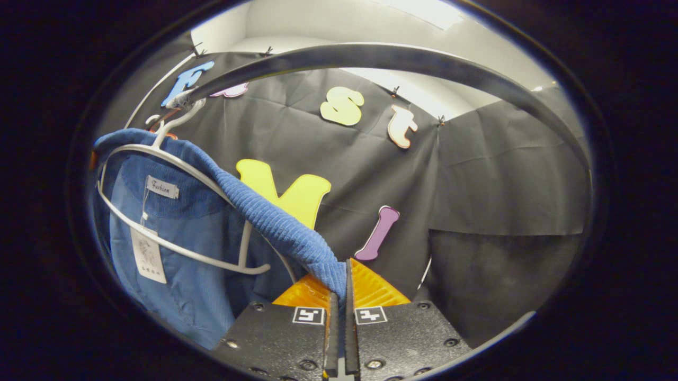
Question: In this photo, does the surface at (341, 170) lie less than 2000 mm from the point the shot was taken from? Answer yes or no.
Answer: yes

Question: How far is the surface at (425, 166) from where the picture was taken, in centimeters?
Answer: The surface at (425, 166) sits about 83.0 cm away.

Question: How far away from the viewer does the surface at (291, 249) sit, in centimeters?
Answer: 11.9 cm from the camera.

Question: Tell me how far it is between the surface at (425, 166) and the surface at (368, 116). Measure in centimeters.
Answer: It's about 42.6 cm.

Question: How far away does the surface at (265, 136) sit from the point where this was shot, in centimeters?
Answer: Depth: 53.5 cm.

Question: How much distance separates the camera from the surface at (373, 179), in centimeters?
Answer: Estimated at 69.1 cm.

